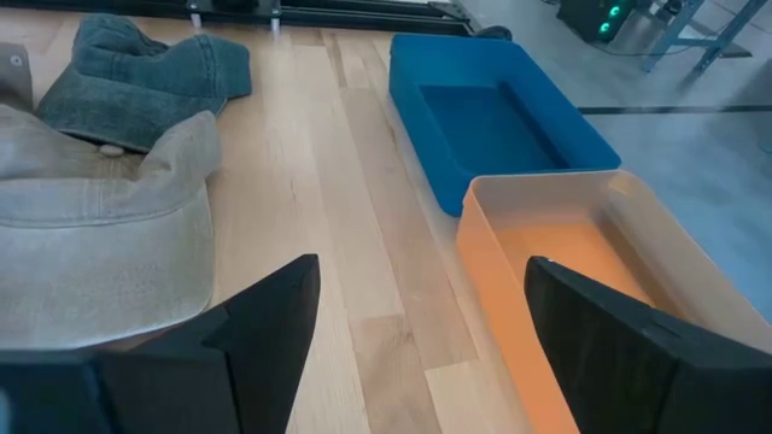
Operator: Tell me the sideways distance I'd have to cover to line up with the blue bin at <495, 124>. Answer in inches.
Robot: Right by 5.2 inches.
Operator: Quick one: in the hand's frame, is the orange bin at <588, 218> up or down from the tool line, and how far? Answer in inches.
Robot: Down by 3.6 inches.
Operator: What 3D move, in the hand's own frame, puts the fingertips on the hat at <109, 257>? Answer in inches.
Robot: Left by 7.2 inches, down by 2.1 inches, forward by 4.8 inches.
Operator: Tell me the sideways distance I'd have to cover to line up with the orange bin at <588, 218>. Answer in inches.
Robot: Right by 8.1 inches.
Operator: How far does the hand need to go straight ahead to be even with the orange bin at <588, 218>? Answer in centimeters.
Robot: Roughly 29.3 centimeters.
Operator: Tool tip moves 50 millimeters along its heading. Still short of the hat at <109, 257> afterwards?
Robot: Yes.
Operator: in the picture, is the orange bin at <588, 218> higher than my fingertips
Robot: Yes.
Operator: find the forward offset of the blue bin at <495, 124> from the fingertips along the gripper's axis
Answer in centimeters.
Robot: Roughly 42.8 centimeters.
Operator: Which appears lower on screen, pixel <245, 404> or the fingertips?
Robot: Pixel <245, 404>.
